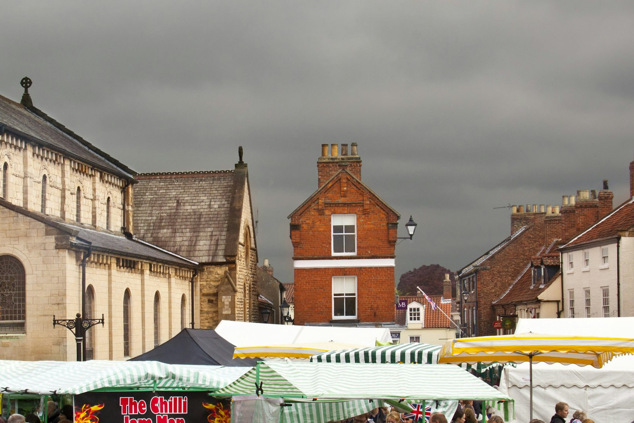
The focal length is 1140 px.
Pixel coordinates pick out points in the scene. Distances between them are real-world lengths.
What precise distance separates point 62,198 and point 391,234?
624 inches

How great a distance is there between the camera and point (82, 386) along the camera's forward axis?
13022 mm

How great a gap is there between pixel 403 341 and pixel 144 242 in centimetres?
2139

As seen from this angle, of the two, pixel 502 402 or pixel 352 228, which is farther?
pixel 352 228

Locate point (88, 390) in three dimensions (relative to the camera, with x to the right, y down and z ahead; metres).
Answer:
(-2.64, 2.07, 12.91)

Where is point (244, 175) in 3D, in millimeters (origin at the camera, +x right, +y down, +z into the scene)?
(-3819, -1843, 59276)

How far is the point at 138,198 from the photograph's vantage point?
58670mm

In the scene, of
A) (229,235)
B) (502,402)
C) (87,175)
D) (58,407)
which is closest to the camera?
(58,407)

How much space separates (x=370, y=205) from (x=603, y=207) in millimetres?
11633

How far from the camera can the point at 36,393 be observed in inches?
561

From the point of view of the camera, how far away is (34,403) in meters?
17.6

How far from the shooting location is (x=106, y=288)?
123 ft

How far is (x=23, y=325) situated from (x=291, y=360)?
1639 cm

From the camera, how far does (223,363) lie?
71.4 ft

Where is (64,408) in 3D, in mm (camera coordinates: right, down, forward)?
(-3542, 2761, 15668)

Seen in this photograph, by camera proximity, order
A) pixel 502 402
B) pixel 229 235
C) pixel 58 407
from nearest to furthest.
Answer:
pixel 58 407
pixel 502 402
pixel 229 235

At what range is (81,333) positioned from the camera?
1244 inches

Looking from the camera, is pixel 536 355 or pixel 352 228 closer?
pixel 536 355

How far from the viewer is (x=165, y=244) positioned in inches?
2179

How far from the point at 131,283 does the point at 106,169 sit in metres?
10.6

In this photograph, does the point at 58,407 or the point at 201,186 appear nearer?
the point at 58,407

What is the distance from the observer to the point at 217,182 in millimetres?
58998

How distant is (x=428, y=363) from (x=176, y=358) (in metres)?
6.24
